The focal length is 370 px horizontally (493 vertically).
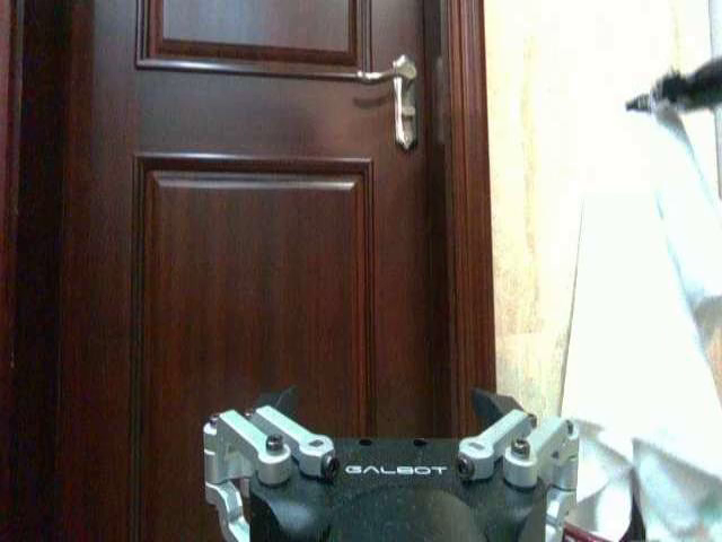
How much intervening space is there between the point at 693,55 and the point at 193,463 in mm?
1132

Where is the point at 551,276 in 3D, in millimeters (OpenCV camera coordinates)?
(332, 2, 667)

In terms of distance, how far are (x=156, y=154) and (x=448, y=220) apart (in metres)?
0.545

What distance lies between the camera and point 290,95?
2.353 feet

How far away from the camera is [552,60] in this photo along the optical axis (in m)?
0.689

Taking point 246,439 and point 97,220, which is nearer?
point 246,439

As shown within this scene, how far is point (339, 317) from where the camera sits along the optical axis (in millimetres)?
710

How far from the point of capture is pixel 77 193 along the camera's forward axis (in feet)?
2.126

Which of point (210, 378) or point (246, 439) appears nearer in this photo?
point (246, 439)

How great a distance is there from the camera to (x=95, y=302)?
64.4 centimetres

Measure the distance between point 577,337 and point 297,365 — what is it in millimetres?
518

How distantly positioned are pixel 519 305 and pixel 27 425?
816mm

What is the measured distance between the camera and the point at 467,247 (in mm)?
631

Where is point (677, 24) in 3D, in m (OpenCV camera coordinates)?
(0.616, -0.375, 0.734)

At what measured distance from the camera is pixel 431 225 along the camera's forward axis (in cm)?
72.1

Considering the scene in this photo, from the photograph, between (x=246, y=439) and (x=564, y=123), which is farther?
(x=564, y=123)

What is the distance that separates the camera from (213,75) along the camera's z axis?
0.698 metres

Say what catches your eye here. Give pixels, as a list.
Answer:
- towel (643,350)
